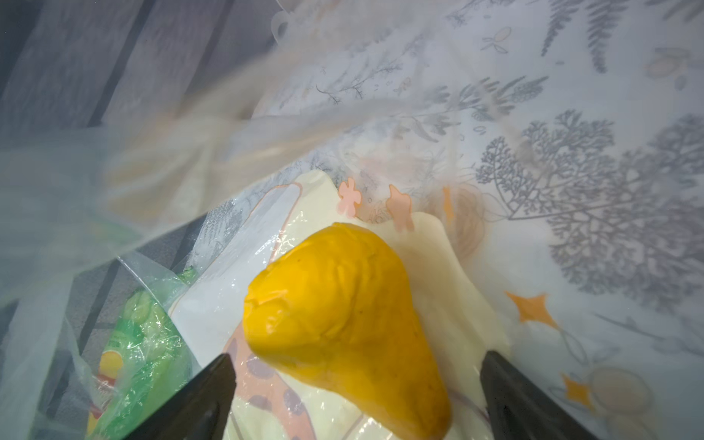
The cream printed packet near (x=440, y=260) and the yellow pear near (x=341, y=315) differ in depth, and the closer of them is the yellow pear.
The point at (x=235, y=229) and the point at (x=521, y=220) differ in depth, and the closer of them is the point at (x=521, y=220).
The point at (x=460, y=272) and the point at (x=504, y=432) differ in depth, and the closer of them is the point at (x=504, y=432).
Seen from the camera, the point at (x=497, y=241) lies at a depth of 10.9 cm.
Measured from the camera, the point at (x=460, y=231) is 12.2 cm away.
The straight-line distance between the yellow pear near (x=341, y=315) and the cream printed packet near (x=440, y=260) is 6.3 cm.
